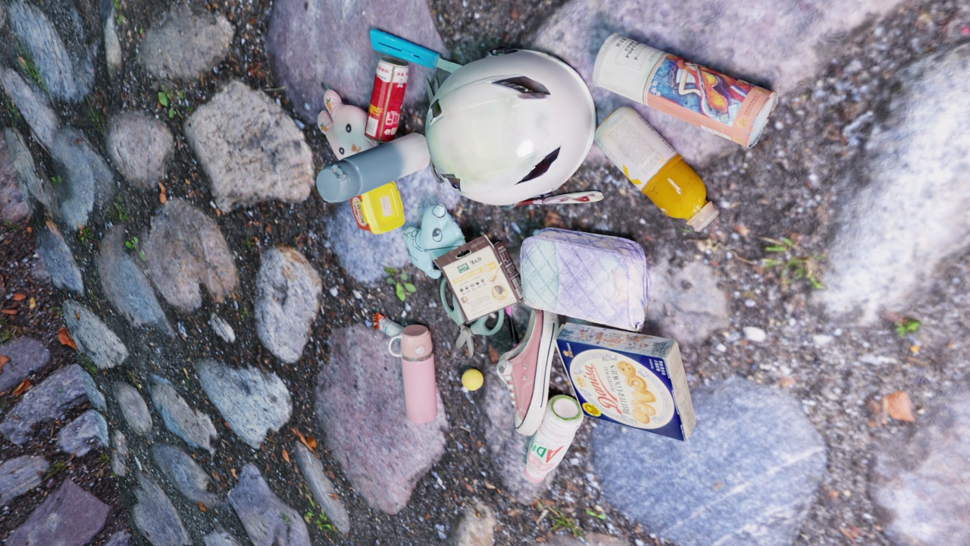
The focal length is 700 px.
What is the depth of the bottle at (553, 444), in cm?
122.4
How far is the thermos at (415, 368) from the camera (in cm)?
137.4
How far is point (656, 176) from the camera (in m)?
0.878
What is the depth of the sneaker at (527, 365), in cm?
116.3
